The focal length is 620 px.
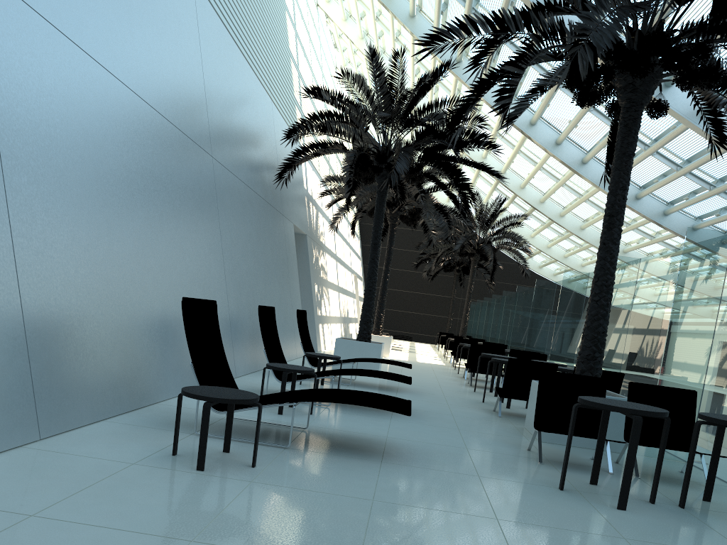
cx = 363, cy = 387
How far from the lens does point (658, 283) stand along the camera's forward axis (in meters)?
8.85

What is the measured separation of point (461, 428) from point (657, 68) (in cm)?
472

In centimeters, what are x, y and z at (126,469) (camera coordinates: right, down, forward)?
(-156, 54, 405)

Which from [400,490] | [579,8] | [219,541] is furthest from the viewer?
[579,8]

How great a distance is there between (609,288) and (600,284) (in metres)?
0.12

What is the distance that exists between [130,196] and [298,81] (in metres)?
13.6

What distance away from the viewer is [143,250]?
648cm

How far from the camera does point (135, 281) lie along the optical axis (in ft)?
20.5

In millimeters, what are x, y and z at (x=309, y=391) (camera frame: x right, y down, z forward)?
(-511, 36, 5896)

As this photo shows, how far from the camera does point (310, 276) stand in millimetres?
17378

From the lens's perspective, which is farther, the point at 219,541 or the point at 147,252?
the point at 147,252

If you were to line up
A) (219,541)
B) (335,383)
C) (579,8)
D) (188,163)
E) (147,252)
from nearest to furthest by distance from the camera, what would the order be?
1. (219,541)
2. (147,252)
3. (579,8)
4. (188,163)
5. (335,383)

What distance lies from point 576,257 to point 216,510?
30.0 metres

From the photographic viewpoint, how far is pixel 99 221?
5584mm

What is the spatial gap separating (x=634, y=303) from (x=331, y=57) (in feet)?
78.1

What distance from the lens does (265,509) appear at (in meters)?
3.63

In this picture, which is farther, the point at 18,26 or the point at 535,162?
the point at 535,162

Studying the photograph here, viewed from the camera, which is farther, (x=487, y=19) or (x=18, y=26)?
(x=487, y=19)

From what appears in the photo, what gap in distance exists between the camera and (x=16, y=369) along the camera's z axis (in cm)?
427

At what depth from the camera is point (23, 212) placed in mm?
4490

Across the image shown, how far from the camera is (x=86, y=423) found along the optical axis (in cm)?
510

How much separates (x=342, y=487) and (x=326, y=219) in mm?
18981

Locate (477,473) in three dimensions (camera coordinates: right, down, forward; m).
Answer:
(0.97, 0.74, 5.29)
